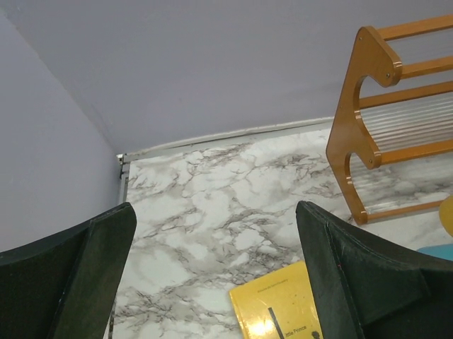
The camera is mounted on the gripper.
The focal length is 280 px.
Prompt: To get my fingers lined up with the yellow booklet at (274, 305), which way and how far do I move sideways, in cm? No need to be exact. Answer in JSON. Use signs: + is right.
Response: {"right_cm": 8}

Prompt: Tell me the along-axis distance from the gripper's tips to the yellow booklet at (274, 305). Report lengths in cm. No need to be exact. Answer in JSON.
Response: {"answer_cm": 5}

